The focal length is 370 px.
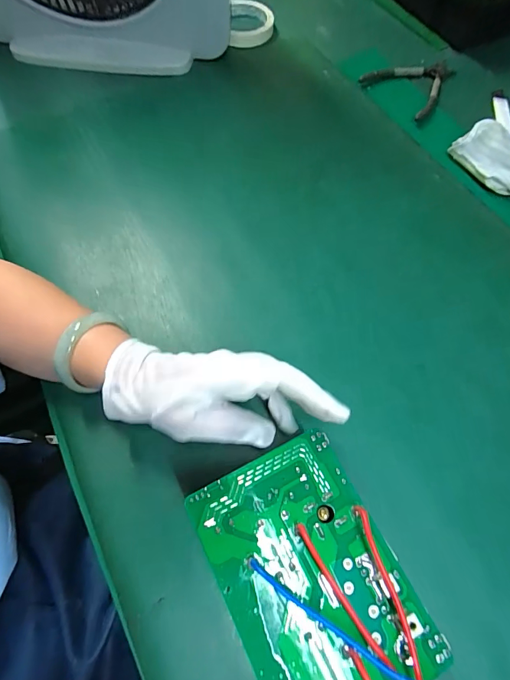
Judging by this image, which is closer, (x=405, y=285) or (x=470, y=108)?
(x=405, y=285)

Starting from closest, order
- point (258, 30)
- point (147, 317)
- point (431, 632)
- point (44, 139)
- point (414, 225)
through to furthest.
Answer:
point (431, 632) → point (147, 317) → point (414, 225) → point (44, 139) → point (258, 30)

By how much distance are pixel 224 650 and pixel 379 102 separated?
628mm

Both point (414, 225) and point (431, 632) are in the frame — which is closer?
point (431, 632)

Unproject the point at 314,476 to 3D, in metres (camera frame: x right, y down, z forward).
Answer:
(0.043, 0.098, 0.268)

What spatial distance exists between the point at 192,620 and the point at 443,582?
0.190 meters

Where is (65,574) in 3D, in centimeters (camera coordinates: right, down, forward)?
(-17.1, 21.2, 33.6)

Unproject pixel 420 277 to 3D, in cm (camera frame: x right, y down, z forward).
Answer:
(18.2, -6.9, 40.8)

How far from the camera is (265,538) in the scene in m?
0.249

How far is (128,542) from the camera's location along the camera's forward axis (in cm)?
29.2

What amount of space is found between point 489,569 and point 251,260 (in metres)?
0.359

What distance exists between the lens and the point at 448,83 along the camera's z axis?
1.762ft

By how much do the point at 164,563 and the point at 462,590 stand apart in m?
0.226

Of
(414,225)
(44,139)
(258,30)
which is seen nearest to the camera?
(414,225)

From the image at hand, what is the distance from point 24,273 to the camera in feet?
1.094

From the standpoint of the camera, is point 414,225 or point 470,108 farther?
point 470,108

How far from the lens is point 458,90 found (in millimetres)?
534

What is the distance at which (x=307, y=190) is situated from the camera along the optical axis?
0.472 meters

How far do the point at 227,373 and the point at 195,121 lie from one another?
432 mm

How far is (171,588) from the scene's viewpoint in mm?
280

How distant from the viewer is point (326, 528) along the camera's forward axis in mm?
254

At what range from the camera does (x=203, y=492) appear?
10.20 inches

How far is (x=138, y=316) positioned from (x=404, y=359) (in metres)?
0.265
